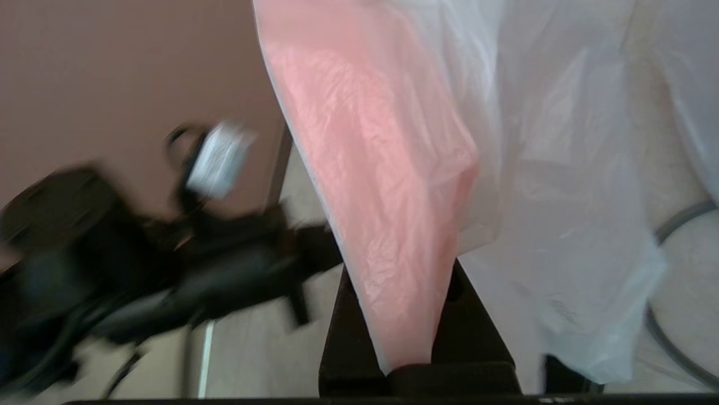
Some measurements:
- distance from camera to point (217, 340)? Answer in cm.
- It's 98.1 cm away.
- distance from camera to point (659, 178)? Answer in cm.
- Close to 48.6 cm.
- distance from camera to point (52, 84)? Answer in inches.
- About 20.1 in from the camera.
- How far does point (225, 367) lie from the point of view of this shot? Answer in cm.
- 95.1 cm from the camera.
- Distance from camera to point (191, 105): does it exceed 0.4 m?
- Yes.
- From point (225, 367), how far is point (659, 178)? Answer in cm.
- It comes to 101.3 cm.
